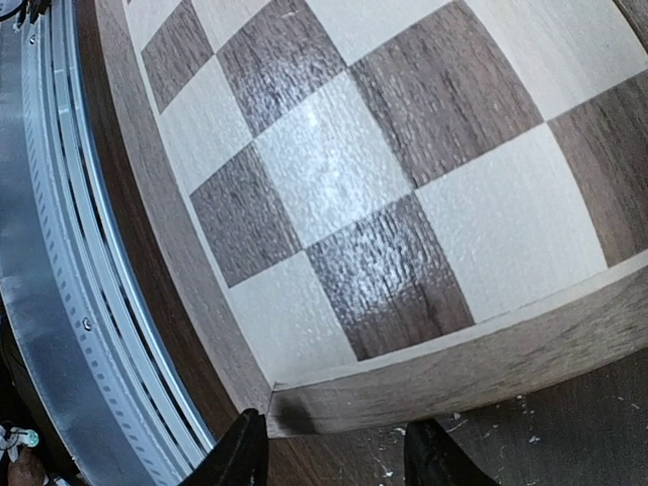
Estimate the distance from the camera to the spot at pixel (78, 268). [mm] I'd say 193 mm.
Compared with the spot at pixel (60, 284), is the spot at pixel (104, 119) farther from the camera? no
Measure how far the spot at pixel (104, 119) and the spot at pixel (263, 329) are from each other. [mm] Best guess: 148 mm.
So how far away from us is the spot at pixel (81, 350) in this picture (mm)? Close to 222 mm.
Does the spot at pixel (53, 247) lie beyond 460 mm of the camera? no
Range to the spot at pixel (263, 329) (mm)? The depth is 118 mm.
